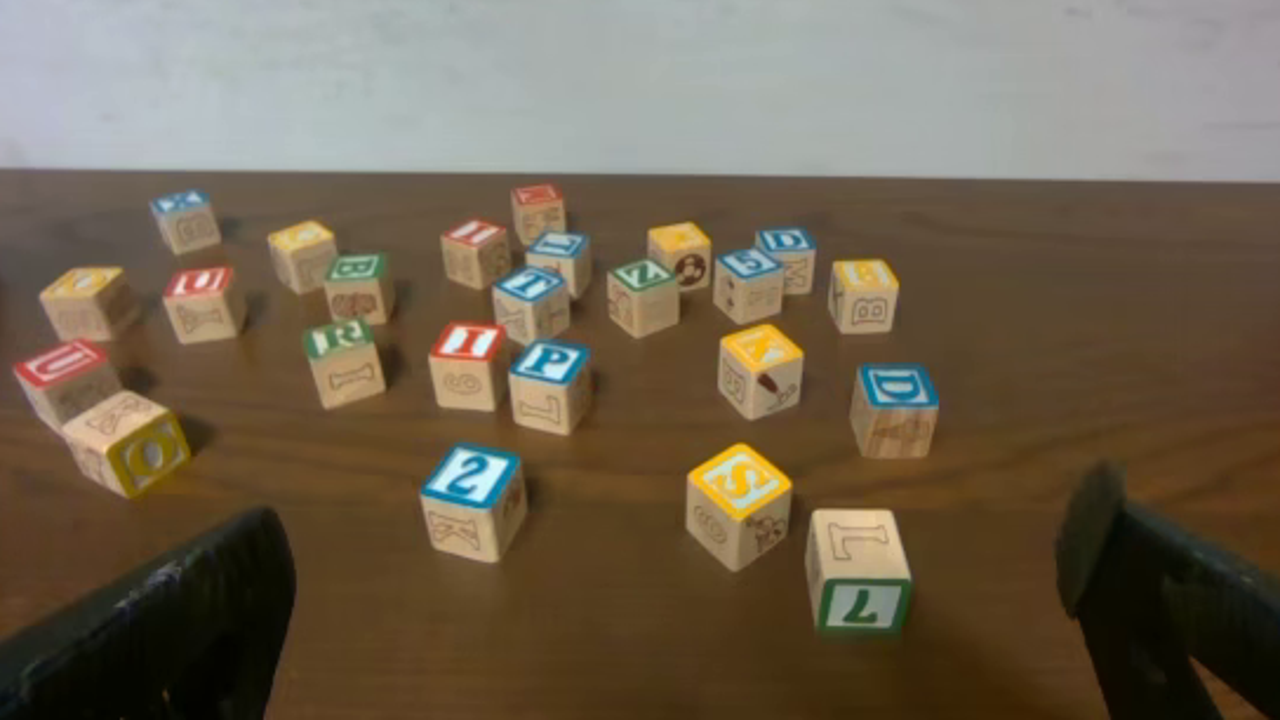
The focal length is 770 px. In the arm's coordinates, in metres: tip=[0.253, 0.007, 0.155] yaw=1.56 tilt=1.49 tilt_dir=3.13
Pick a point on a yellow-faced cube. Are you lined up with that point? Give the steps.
Yellow-faced cube: pixel (735, 485)
Spot straight below the gripper: below the picture
Gap right in the picture ≈ 0.022 m
Gap up in the picture ≈ 0.145 m
Picture right, in the arm's axes = (cos(yaw), sin(yaw)) = (cos(1.56), sin(1.56)) = (0.011, 1.000)
Picture up, in the arm's axes = (-sin(yaw), cos(yaw)) = (-1.000, 0.011)
Move = gap right × picture right + gap up × picture up = 0.022 × (0.011, 1.000) + 0.145 × (-1.000, 0.011) = (-0.145, 0.024) m
New position = tip + move = (0.253, 0.007) + (-0.145, 0.024) = (0.108, 0.031) m
Distance to move = √((-0.145)² + 0.024²) = 0.147 m
Lined up (within 0.02 m)? 0.147 ≥ 0.02, so no
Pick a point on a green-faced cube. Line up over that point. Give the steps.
Green-faced cube: pixel (641, 283)
Spot straight below the gripper: below the picture
Gap right in the picture ≈ -0.018 m
Gap up in the picture ≈ 0.296 m
Picture right, in the arm's axes = (cos(yaw), sin(yaw)) = (cos(1.56), sin(1.56)) = (0.011, 1.000)
Picture up, in the arm's axes = (-sin(yaw), cos(yaw)) = (-1.000, 0.011)
Move = gap right × picture right + gap up × picture up = -0.018 × (0.011, 1.000) + 0.296 × (-1.000, 0.011) = (-0.296, -0.015) m
New position = tip + move = (0.253, 0.007) + (-0.296, -0.015) = (-0.043, -0.008) m
Distance to move = √((-0.296)² + (-0.015)²) = 0.296 m
Already lined up (within 0.02 m)? 0.296 ≥ 0.02, so no
